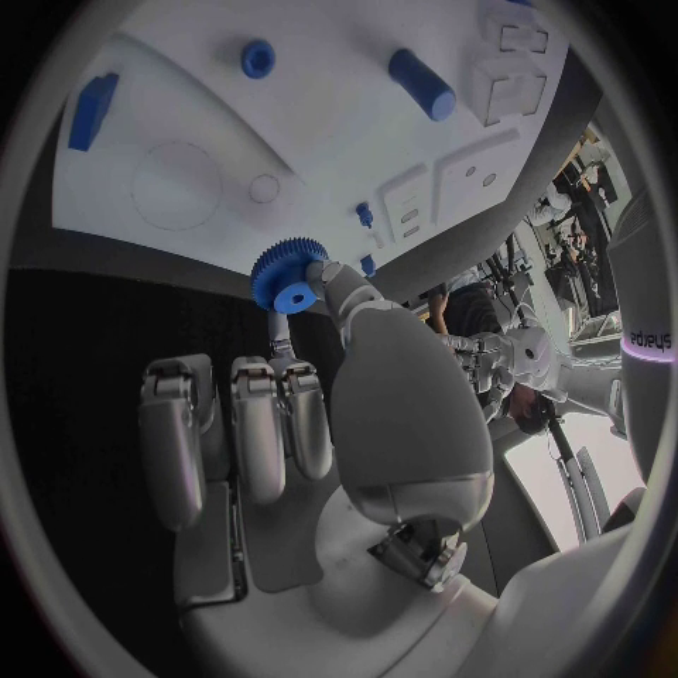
What depth does the camera see the point at [413, 170] at, in mm? No need to be exact.
=> 142
The point at [254, 229] to the point at [495, 245], how far, in mm? No need to be exact.
=> 664
distance the point at [276, 140] and the point at [332, 170]
In mm, please. No need to be exact.
=> 56
Roughly how far is the point at [360, 151] from the point at [414, 264] in the actual scene, in mm? No need to be exact.
=> 312
